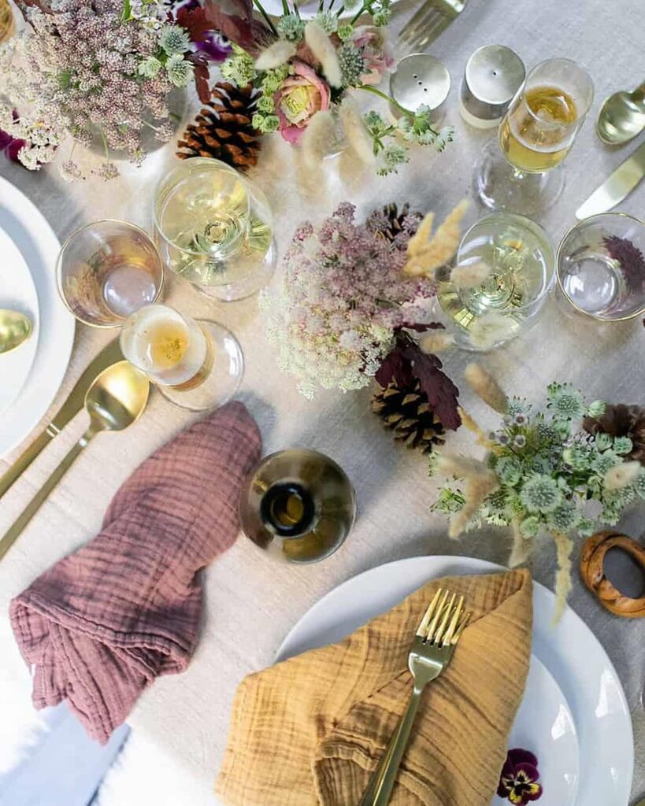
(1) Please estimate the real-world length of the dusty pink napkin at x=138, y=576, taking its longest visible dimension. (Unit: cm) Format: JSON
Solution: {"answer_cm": 30.4}
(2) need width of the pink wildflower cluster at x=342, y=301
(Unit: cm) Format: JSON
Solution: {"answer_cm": 13.6}
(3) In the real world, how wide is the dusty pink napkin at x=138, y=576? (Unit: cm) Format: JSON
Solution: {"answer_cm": 11.3}
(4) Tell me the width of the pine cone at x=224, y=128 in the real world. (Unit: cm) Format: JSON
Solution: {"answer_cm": 7.1}
